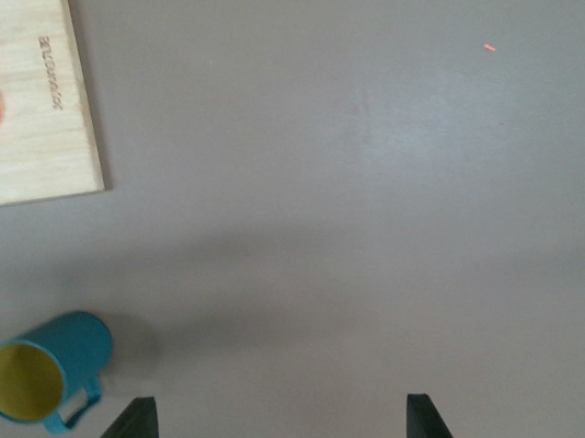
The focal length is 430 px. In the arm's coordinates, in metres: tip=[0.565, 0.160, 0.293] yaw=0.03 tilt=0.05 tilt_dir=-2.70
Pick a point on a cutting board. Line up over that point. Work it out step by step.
Cutting board: pixel (38, 156)
Where the gripper would land: (310, 266)
Error right in the image ≈ -0.272 m
Error up in the image ≈ 0.119 m
Image right, in the arm's axes = (cos(yaw), sin(yaw)) = (cos(0.03), sin(0.03)) = (1.000, 0.030)
Image up, in the arm's axes = (-sin(yaw), cos(yaw)) = (-0.030, 1.000)
Move = error right × image right + error up × image up = -0.272 × (1.000, 0.030) + 0.119 × (-0.030, 1.000) = (-0.276, 0.111) m
Target = tip + move = (0.565, 0.160) + (-0.276, 0.111) = (0.289, 0.271) m
Distance to move = √((-0.276)² + 0.111²) = 0.297 m
Lined up before the move (within 0.02 m)? 0.297 ≥ 0.02, so no
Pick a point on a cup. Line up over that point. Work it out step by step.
Cup: pixel (34, 371)
Where the gripper would land: (310, 266)
Error right in the image ≈ -0.290 m
Error up in the image ≈ -0.103 m
Image right, in the arm's axes = (cos(yaw), sin(yaw)) = (cos(0.03), sin(0.03)) = (1.000, 0.030)
Image up, in the arm's axes = (-sin(yaw), cos(yaw)) = (-0.030, 1.000)
Move = error right × image right + error up × image up = -0.290 × (1.000, 0.030) + (-0.103) × (-0.030, 1.000) = (-0.287, -0.112) m
Target = tip + move = (0.565, 0.160) + (-0.287, -0.112) = (0.278, 0.048) m
Distance to move = √((-0.287)² + (-0.112)²) = 0.308 m
Lined up before the move (within 0.02 m)? 0.308 ≥ 0.02, so no
